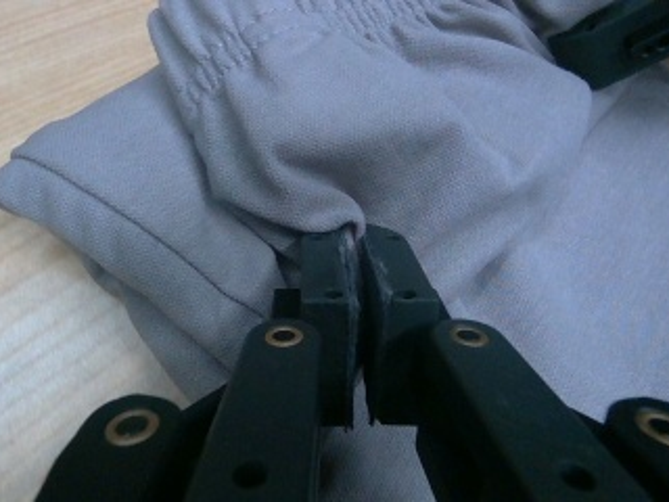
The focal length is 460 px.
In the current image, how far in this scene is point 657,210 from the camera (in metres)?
0.129

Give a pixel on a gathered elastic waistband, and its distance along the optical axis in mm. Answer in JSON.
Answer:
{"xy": [304, 32], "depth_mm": 102}

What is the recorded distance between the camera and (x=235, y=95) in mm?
93

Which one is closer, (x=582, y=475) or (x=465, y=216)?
(x=582, y=475)

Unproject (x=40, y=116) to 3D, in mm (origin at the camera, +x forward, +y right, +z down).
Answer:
(126, -85, -39)

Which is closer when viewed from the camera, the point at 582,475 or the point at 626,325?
the point at 582,475

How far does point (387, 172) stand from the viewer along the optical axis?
97 mm

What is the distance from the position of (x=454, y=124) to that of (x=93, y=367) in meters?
0.097

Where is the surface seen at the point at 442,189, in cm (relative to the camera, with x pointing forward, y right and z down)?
(10.0, 2.3, -1.3)

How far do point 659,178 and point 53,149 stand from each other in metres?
0.159

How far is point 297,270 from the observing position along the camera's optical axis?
0.097 m

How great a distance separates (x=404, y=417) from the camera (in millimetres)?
80

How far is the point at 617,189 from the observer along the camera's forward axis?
132mm

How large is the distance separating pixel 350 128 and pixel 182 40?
42mm

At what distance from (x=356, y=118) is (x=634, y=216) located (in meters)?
0.086

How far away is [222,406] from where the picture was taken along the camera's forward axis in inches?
2.22

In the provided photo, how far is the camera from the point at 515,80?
0.396 feet
